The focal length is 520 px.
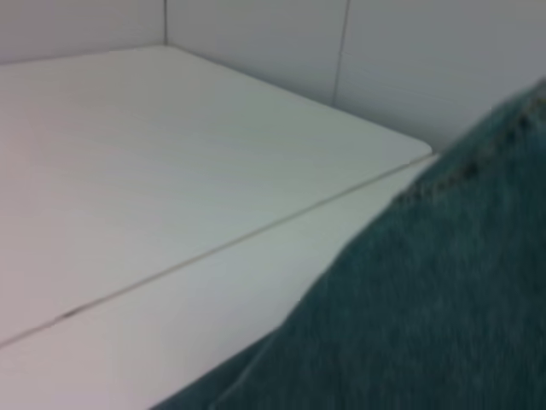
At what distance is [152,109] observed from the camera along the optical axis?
0.676m

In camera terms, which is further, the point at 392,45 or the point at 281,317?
the point at 392,45

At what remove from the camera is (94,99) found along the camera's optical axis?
69.4cm

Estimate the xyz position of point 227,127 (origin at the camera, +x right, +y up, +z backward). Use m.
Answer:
(-0.049, 0.100, -0.639)

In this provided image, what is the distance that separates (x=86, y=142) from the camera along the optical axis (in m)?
0.572

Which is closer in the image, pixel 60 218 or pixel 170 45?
pixel 60 218

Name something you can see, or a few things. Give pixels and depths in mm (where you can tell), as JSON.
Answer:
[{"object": "shorts", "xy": [426, 317]}, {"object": "tabletop", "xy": [212, 248], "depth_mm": 411}]

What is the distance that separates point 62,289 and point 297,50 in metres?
0.526

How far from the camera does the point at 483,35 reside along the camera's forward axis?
57.1 cm

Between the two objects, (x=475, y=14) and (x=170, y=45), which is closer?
(x=475, y=14)

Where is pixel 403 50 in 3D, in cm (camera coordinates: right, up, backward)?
(16.7, 19.4, -64.2)

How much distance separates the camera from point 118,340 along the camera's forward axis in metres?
0.318

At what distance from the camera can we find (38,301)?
0.343 m

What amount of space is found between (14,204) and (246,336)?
0.249 metres

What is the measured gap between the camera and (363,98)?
27.82 inches

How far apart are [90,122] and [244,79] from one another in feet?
0.925

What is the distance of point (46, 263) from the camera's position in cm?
37.8

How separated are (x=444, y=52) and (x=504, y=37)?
0.068m
